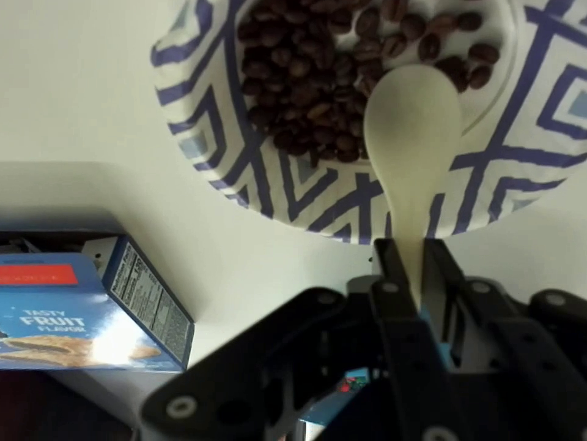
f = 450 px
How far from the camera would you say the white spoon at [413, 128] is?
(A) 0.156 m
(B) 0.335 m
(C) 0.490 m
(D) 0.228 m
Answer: A
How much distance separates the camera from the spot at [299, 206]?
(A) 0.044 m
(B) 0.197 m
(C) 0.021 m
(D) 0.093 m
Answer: B
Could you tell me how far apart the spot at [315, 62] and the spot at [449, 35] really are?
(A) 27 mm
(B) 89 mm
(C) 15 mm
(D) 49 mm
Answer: D
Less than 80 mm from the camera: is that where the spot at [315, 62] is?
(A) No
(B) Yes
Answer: A
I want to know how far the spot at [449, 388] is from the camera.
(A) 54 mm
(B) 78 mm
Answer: B
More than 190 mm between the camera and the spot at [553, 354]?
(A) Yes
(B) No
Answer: B
